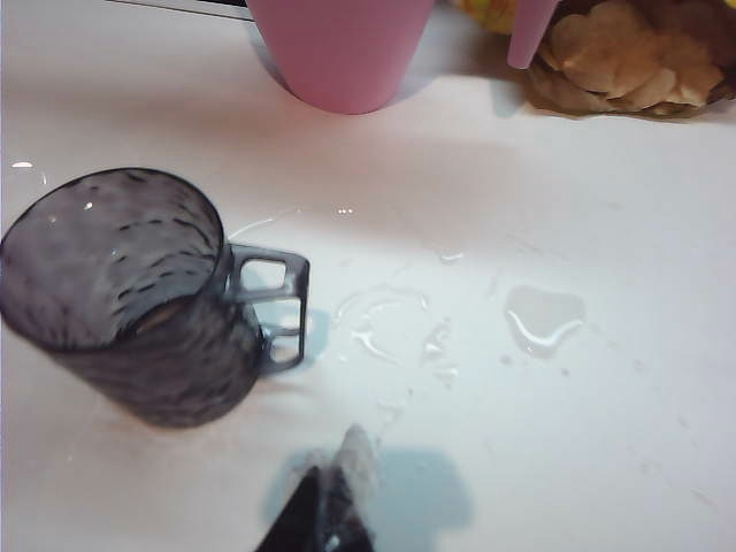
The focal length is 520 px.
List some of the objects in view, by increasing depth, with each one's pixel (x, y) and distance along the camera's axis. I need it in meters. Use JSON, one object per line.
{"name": "dark transparent mug", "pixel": [128, 280], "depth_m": 0.226}
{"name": "pink plastic pitcher", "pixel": [343, 56], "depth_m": 0.308}
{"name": "bag of chips", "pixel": [650, 56], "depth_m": 0.348}

